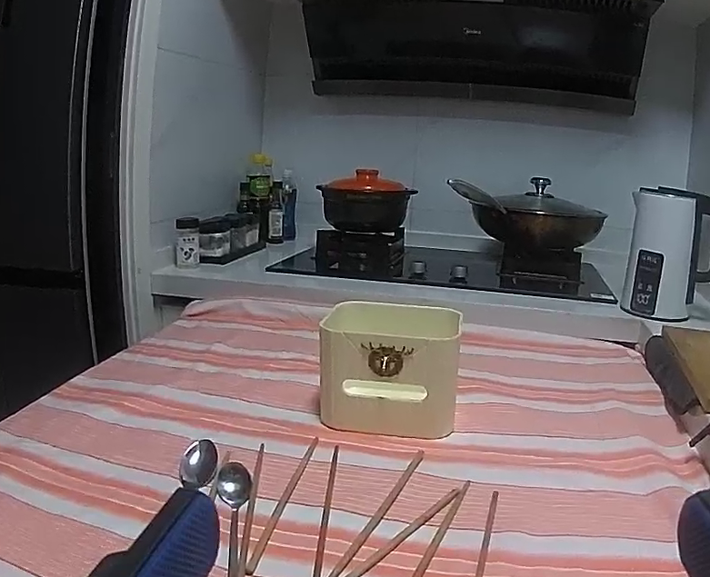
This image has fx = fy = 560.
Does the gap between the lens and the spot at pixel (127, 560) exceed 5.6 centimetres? Yep.
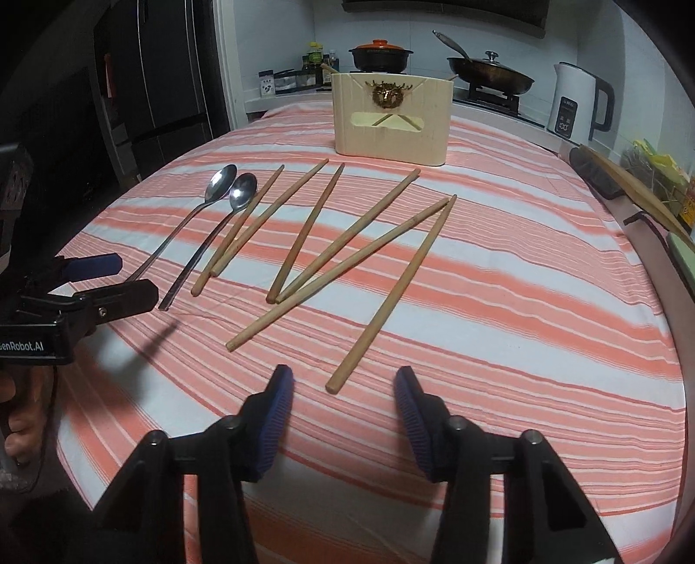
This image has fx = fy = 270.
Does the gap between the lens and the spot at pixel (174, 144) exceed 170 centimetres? Nope.
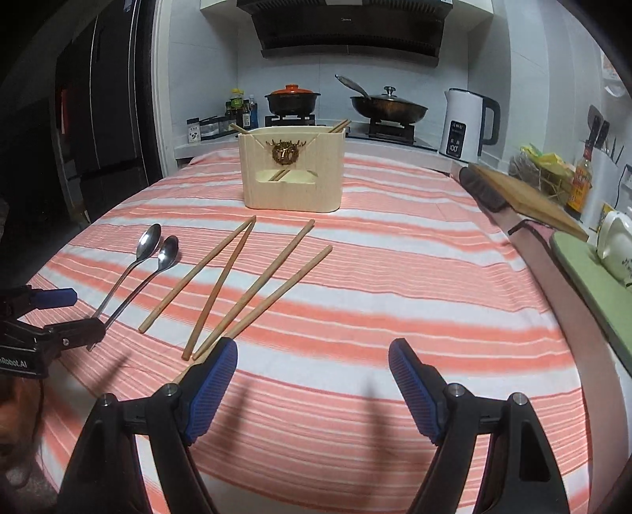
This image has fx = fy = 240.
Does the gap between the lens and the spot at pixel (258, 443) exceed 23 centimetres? Nope.
